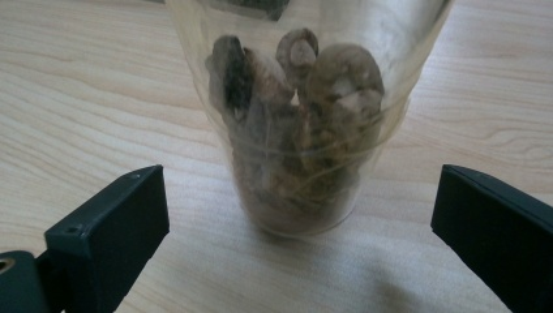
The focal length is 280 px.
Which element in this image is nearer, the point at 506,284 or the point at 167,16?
the point at 506,284

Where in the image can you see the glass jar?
(296, 123)

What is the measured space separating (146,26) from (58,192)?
14.8 cm

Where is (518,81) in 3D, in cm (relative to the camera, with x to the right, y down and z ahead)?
(15.1, -4.7, 17.6)

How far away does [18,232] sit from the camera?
13.6 centimetres

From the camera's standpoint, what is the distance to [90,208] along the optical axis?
65mm

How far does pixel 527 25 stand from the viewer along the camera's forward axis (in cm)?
20.5

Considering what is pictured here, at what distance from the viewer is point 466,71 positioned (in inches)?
7.20

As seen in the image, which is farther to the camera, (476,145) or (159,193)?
(476,145)

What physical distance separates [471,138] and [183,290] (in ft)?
0.538

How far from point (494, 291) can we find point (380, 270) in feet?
0.165

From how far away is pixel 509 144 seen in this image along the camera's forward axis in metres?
0.151

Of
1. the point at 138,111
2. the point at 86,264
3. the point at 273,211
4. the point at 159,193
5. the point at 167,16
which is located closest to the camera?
the point at 86,264

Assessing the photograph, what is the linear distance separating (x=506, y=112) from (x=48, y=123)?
0.275 m

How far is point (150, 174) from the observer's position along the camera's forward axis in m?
0.081

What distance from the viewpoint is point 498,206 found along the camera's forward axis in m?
0.069

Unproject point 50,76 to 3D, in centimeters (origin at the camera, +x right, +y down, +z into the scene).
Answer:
(-16.0, -5.7, 20.0)

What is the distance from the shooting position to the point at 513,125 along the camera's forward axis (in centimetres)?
15.7
